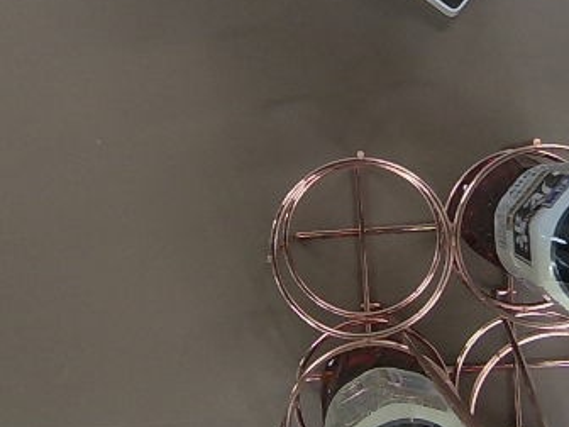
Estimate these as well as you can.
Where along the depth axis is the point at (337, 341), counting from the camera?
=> around 49.6 cm
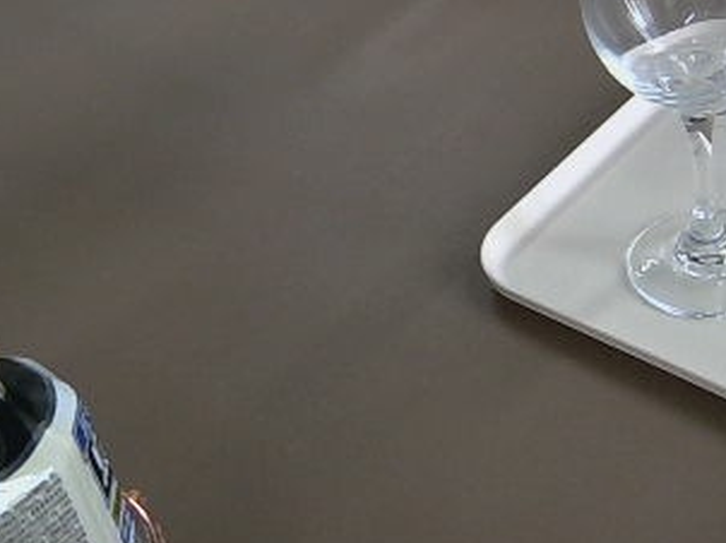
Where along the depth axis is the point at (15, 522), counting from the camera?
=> around 28.1 cm
